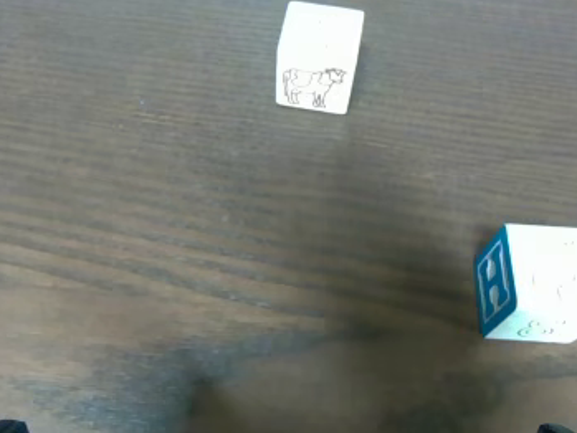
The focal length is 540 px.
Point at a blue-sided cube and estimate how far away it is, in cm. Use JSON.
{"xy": [493, 268], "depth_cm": 17.9}
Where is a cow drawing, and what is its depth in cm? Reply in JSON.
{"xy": [301, 81], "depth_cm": 21.4}
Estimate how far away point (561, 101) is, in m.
0.24
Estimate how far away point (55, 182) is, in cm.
21.1
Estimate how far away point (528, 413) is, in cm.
17.9
